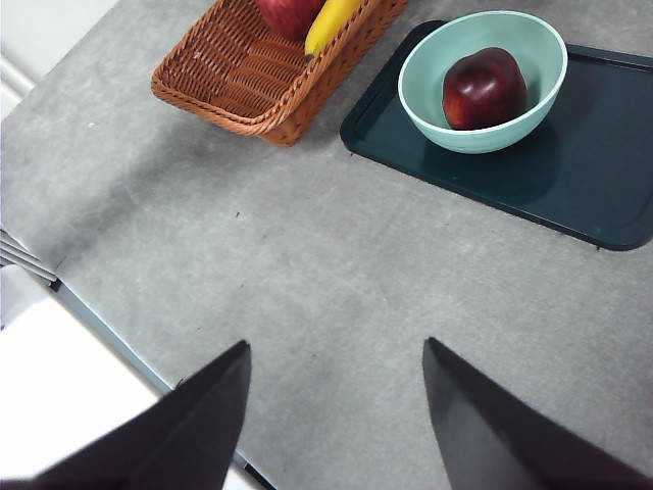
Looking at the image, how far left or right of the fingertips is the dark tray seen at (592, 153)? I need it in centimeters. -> right by 19.0cm
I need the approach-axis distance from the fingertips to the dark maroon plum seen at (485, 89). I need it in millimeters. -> around 252mm
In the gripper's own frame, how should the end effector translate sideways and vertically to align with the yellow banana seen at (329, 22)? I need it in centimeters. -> left by 0.6cm and up by 10.9cm
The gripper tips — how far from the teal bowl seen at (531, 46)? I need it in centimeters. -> around 32.9cm
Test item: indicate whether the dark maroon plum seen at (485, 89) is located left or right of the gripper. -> right
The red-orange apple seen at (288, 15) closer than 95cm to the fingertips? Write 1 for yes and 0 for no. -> 1
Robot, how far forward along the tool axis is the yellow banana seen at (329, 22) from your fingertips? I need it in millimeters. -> around 388mm
